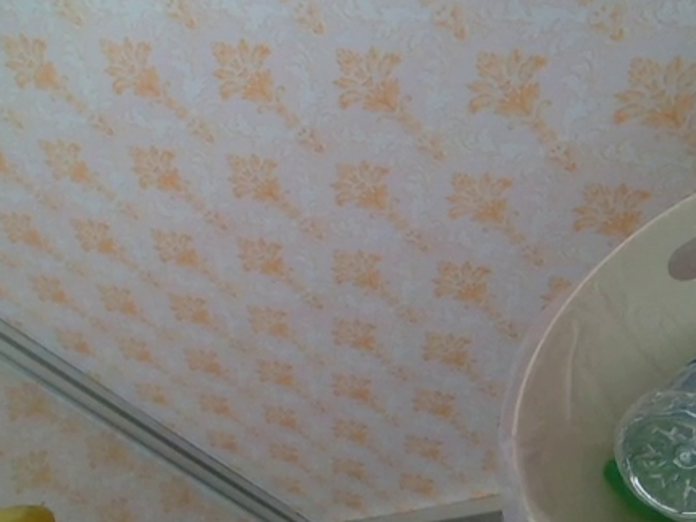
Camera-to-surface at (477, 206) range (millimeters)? 486 mm
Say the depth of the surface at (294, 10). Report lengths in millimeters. 425 mm
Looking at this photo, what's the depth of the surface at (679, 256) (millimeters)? 390 mm
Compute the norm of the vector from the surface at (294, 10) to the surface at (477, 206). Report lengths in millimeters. 191 mm
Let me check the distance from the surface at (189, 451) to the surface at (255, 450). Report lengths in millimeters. 111 mm
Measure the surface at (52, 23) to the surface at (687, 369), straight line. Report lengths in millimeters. 494 mm
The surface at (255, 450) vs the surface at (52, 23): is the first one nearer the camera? No
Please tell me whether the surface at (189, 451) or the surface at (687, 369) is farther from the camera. The surface at (189, 451)
